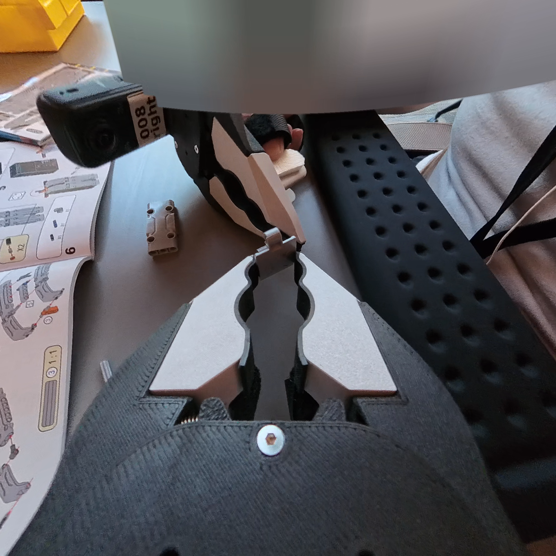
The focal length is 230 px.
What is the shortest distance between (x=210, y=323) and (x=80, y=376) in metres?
0.128

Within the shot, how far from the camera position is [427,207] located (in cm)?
20.1

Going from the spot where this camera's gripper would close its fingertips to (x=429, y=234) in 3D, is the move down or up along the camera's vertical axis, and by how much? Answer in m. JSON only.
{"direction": "up", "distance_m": 0.020}

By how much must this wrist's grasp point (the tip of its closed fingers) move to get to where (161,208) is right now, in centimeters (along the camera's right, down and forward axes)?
(-10.5, -4.9, 5.9)

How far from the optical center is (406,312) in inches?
6.03

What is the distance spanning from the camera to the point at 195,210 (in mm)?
220

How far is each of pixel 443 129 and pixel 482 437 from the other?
0.560 m

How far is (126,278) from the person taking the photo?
0.603 ft

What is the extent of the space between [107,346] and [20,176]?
0.218 metres

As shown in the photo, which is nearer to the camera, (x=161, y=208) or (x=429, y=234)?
(x=429, y=234)

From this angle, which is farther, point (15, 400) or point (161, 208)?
point (161, 208)

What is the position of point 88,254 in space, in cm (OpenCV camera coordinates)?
(-15.4, -1.9, 18.9)

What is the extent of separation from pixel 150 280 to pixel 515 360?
0.251m

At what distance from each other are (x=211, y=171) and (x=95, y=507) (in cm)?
20.4

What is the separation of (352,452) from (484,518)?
2.4cm

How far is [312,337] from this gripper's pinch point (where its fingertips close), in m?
0.082

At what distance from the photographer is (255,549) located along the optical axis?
0.037 meters

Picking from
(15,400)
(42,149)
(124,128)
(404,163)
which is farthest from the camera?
(42,149)

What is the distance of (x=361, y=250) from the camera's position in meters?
0.181

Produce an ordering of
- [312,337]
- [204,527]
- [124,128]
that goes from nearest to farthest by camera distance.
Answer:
[204,527] → [312,337] → [124,128]

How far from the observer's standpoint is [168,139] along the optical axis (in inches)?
10.73

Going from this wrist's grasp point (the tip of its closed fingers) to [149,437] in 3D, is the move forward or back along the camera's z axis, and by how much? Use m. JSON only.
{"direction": "back", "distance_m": 0.099}

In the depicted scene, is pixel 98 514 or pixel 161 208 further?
pixel 161 208

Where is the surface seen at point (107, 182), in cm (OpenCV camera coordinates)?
(-17.2, -9.7, 23.5)

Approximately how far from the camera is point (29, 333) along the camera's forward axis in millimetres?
148

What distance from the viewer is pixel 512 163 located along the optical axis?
0.565 ft

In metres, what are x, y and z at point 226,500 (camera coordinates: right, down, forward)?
(-0.009, 0.040, 0.042)
